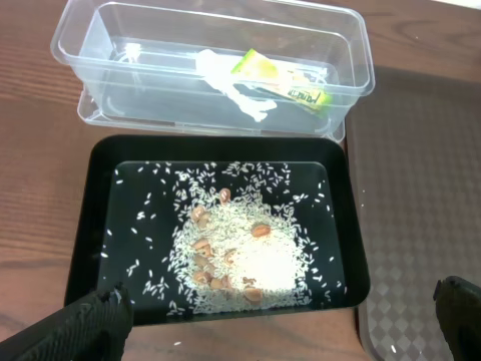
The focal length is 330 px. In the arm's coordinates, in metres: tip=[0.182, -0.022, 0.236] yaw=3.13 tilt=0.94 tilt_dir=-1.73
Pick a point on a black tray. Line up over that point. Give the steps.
Black tray: pixel (121, 151)
Going straight down, the gripper lands at: (229, 331)
Error right in the image ≈ -0.132 m
Error up in the image ≈ 0.175 m
Image right, in the arm's axes = (cos(yaw), sin(yaw)) = (cos(3.13), sin(3.13)) = (-1.000, 0.012)
Image up, in the arm's axes = (-sin(yaw), cos(yaw)) = (-0.012, -1.000)
Move = error right · image right + error up · image up = -0.132 · (-1.000, 0.012) + 0.175 · (-0.012, -1.000) = (0.130, -0.177) m
Goal = tip + move = (0.182, -0.022) + (0.130, -0.177) = (0.312, -0.199) m
Length of the move = √(0.130² + (-0.177)²) = 0.220 m
Lined up to begin with (within 0.02 m)? 0.220 ≥ 0.02, so no
